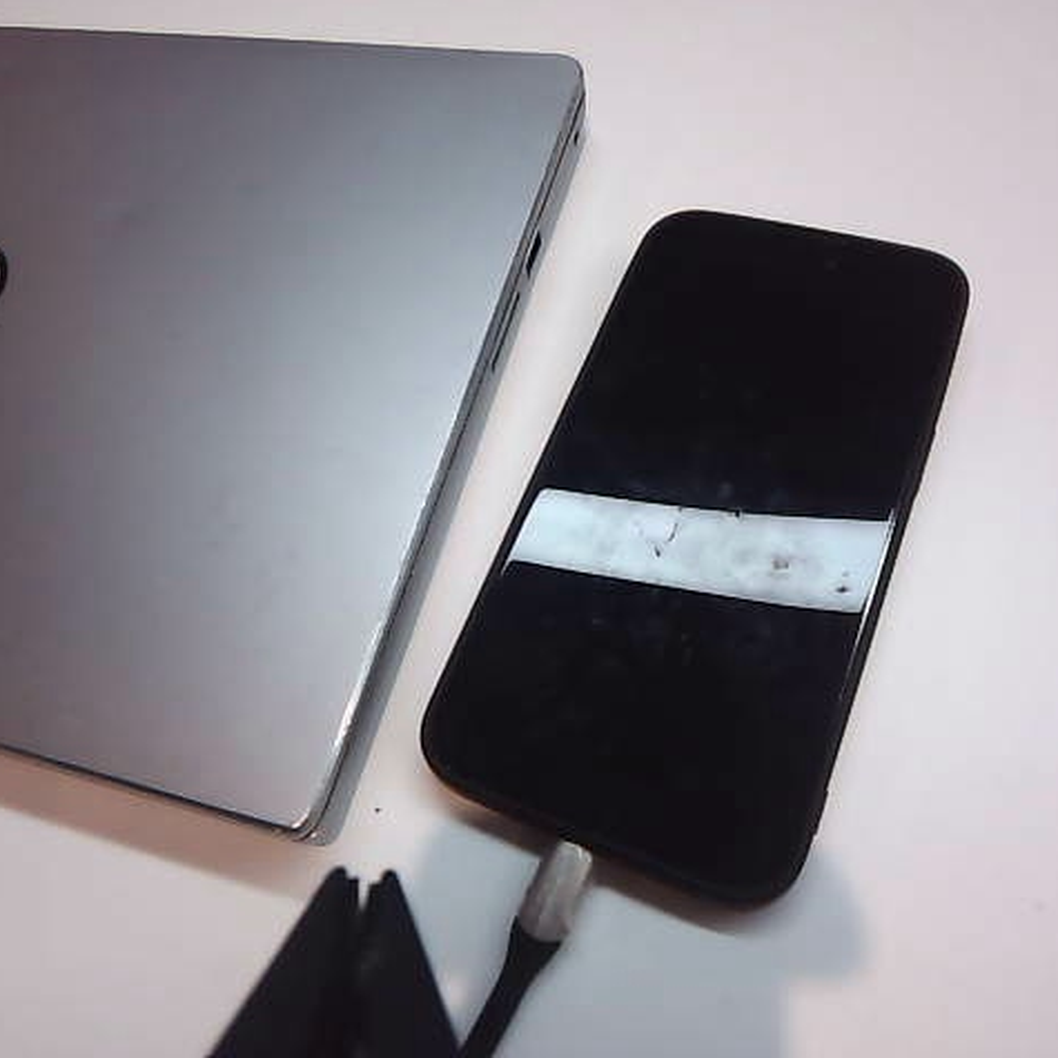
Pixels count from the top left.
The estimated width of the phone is 8.0 centimeters.
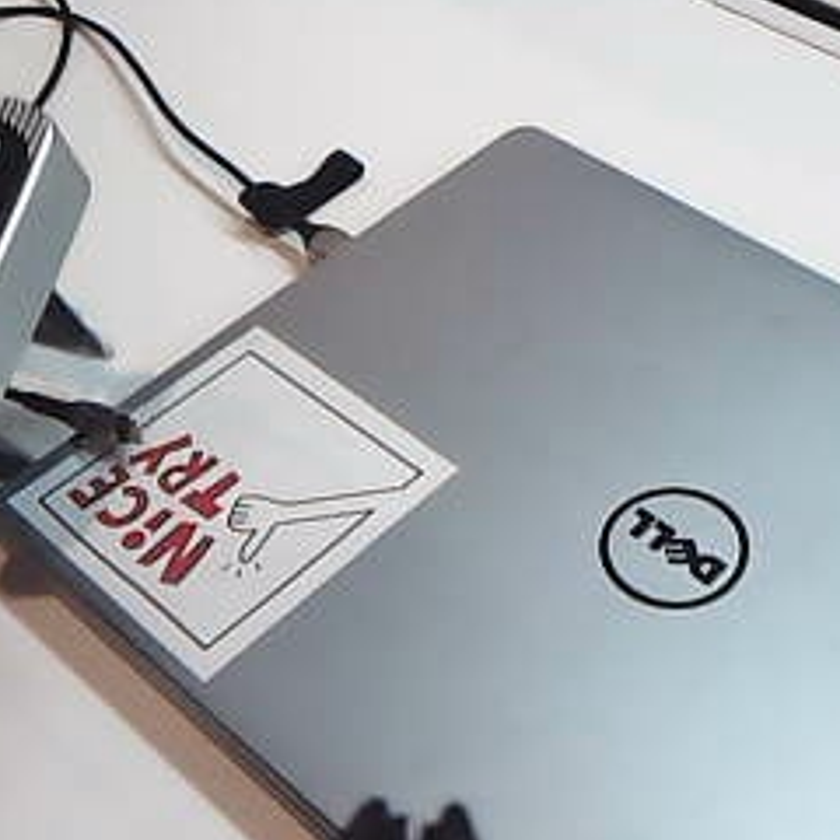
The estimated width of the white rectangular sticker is 8.8 centimeters.
